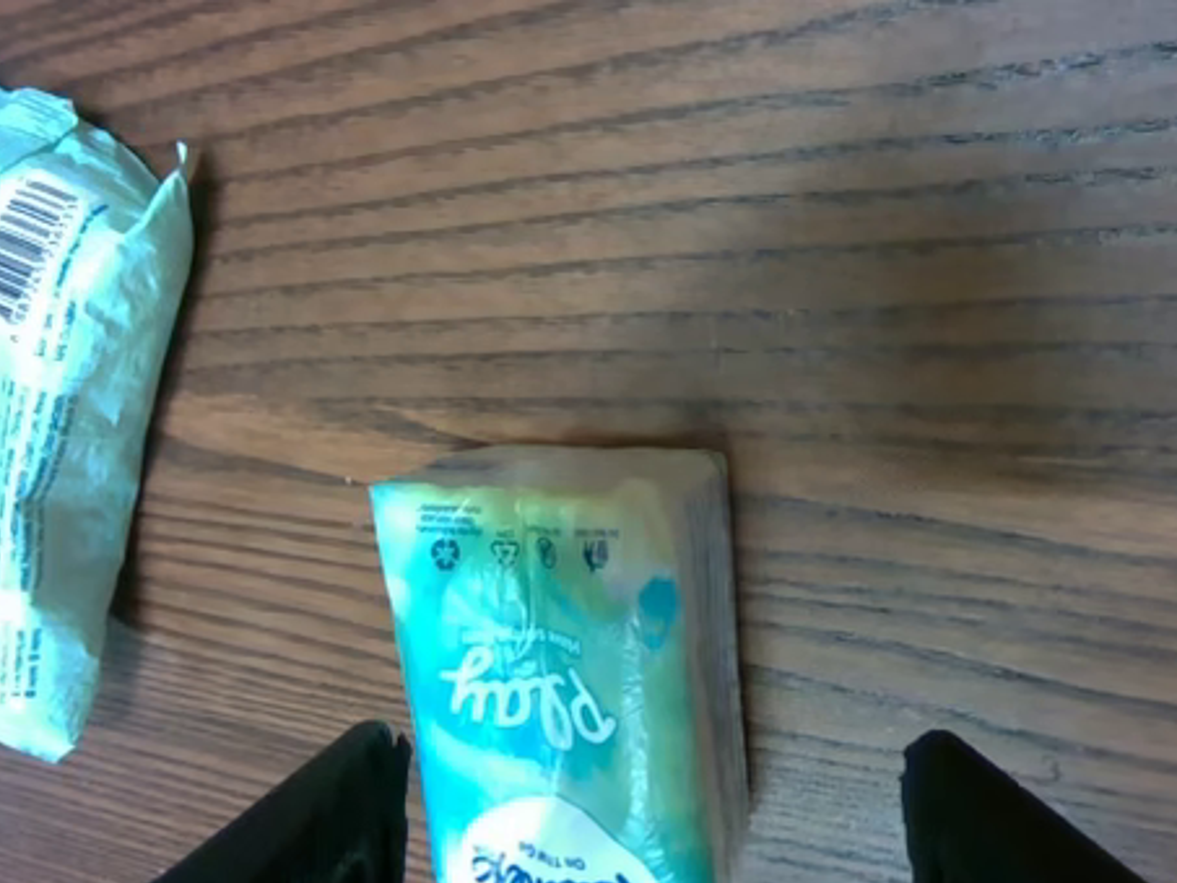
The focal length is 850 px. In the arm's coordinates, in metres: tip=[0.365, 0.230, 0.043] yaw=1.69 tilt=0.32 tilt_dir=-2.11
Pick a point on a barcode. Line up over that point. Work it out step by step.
Barcode: pixel (1, 281)
Where the gripper would land: (744, 625)
Gap right in the image ≈ -0.123 m
Gap up in the image ≈ 0.052 m
Image right, in the arm's axes = (cos(yaw), sin(yaw)) = (cos(1.69), sin(1.69)) = (-0.119, 0.993)
Image up, in the arm's axes = (-sin(yaw), cos(yaw)) = (-0.993, -0.119)
Move = gap right × image right + gap up × image up = -0.123 × (-0.119, 0.993) + 0.052 × (-0.993, -0.119) = (-0.037, -0.128) m
New position = tip + move = (0.365, 0.230) + (-0.037, -0.128) = (0.328, 0.102) m
Length of the move = √((-0.037)² + (-0.128)²) = 0.133 m
Lined up before the move (within 0.02 m)? 0.133 ≥ 0.02, so no
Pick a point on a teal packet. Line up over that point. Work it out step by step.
Teal packet: pixel (557, 546)
Where the gripper would land: (744, 625)
Gap right in the image ≈ -0.023 m
Gap up in the image ≈ 0.018 m
Image right, in the arm's axes = (cos(yaw), sin(yaw)) = (cos(1.69), sin(1.69)) = (-0.119, 0.993)
Image up, in the arm's axes = (-sin(yaw), cos(yaw)) = (-0.993, -0.119)
Move = gap right × image right + gap up × image up = -0.023 × (-0.119, 0.993) + 0.018 × (-0.993, -0.119) = (-0.015, -0.025) m
New position = tip + move = (0.365, 0.230) + (-0.015, -0.025) = (0.350, 0.205) m
Length of the move = √((-0.015)² + (-0.025)²) = 0.029 m
Lined up before the move (within 0.02 m)? 0.029 ≥ 0.02, so no
